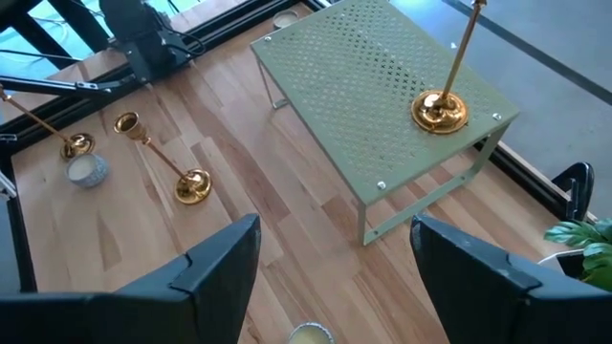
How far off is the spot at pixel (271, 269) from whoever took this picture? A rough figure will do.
47 cm or so.
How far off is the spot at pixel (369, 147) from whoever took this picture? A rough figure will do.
38 cm or so.
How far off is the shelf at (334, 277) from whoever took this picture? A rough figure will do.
46 cm or so.
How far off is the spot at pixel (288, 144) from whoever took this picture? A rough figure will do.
57 cm or so.
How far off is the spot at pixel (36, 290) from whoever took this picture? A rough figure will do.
49 cm or so.
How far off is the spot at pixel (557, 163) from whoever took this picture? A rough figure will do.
137 cm or so.
